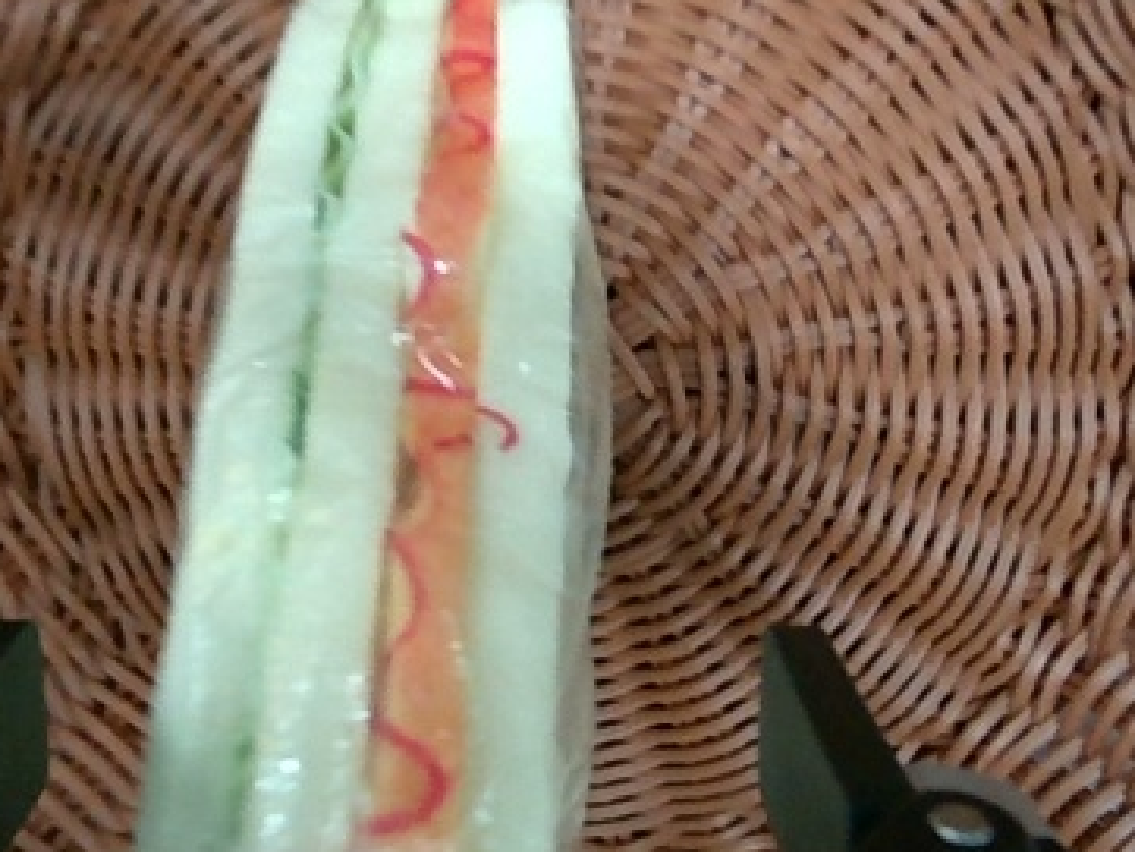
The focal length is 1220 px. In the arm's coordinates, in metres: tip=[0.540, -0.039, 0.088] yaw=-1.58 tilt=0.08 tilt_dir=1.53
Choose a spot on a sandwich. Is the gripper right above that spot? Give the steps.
Sandwich: at (397, 520)
Where the gripper would land: (411, 642)
Gap right in the picture ~ 0.000 m
Gap up in the picture ~ 0.021 m
Picture right, in the arm's axes = (cos(yaw), sin(yaw)) = (cos(-1.58), sin(-1.58)) = (-0.009, -1.000)
Picture up, in the arm's axes = (-sin(yaw), cos(yaw)) = (1.000, -0.009)
Move = gap right * picture right + gap up * picture up = 0.000 * (-0.009, -1.000) + 0.021 * (1.000, -0.009) = (0.021, 0.000) m
Goal = tip + move = (0.540, -0.039) + (0.021, 0.000) = (0.561, -0.039) m
Length of the move = sqrt(0.021**2 + 0.000**2) = 0.021 m
Lined up (within 0.02 m)? 0.021 >= 0.02, so no
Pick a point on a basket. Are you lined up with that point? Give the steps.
Basket: at (998, 205)
Where the gripper would land: (411, 642)
Gap right in the picture ~ 0.098 m
Gap up in the picture ~ 0.049 m
Picture right, in the arm's axes = (cos(yaw), sin(yaw)) = (cos(-1.58), sin(-1.58)) = (-0.009, -1.000)
Picture up, in the arm's axes = (-sin(yaw), cos(yaw)) = (1.000, -0.009)
Move = gap right * picture right + gap up * picture up = 0.098 * (-0.009, -1.000) + 0.049 * (1.000, -0.009) = (0.048, -0.098) m
Goal = tip + move = (0.540, -0.039) + (0.048, -0.098) = (0.588, -0.137) m
Length of the move = sqrt(0.048**2 + (-0.098)**2) = 0.109 m
Lined up (within 0.02 m)? 0.109 >= 0.02, so no
